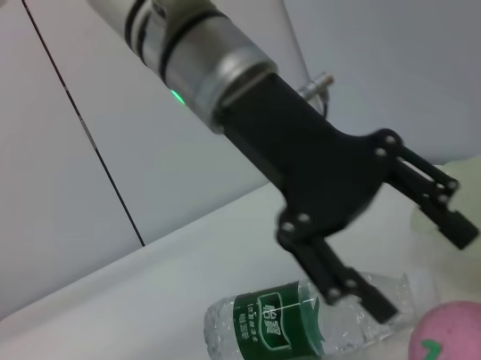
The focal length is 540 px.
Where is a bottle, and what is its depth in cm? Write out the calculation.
Location: (280, 325)
Edges: (205, 340), (412, 299)
Size in pixels = √((412 − 205)² + (340 − 299)²) = 211 px
Actual size ≈ 16.3 cm
Depth = focal length × actual size ÷ size in pixels = 540 × 16.3 ÷ 211 = 41.7 cm
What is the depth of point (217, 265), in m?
0.675
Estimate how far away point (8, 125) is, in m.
0.757
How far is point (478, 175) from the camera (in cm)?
51.9
